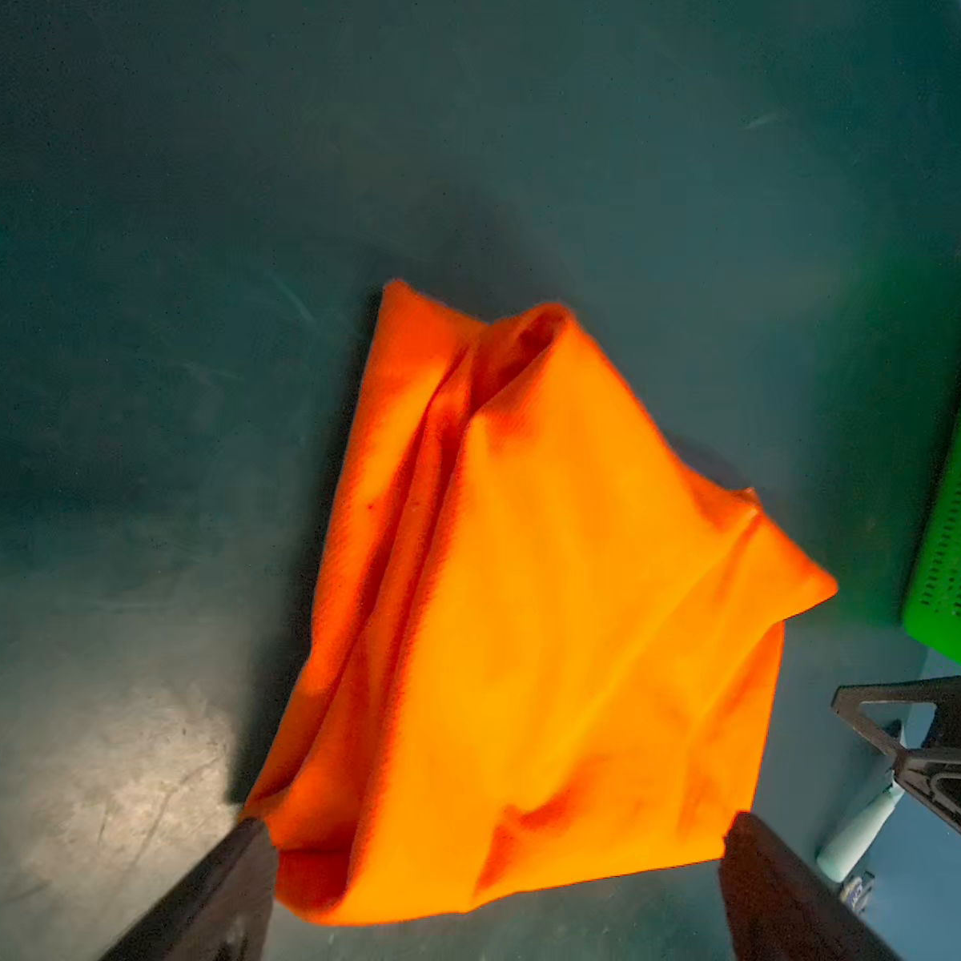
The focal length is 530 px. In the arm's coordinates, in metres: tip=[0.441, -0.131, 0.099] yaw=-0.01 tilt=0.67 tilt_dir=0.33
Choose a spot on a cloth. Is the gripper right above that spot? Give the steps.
Cloth: at (525, 718)
Where the gripper would land: (331, 646)
Offset right in the picture ≈ 0.062 m
Offset up in the picture ≈ -0.041 m
Picture right, in the arm's axes = (cos(yaw), sin(yaw)) = (cos(-0.01), sin(-0.01)) = (1.000, -0.010)
Picture up, in the arm's axes = (-sin(yaw), cos(yaw)) = (0.010, 1.000)
Move = offset right × picture right + offset up × picture up = 0.062 × (1.000, -0.010) + (-0.041) × (0.010, 1.000) = (0.062, -0.042) m
Target = tip + move = (0.441, -0.131) + (0.062, -0.042) = (0.503, -0.173) m
Distance to move = √(0.062² + (-0.042)²) = 0.075 m
Lined up (within 0.02 m)? 0.075 ≥ 0.02, so no
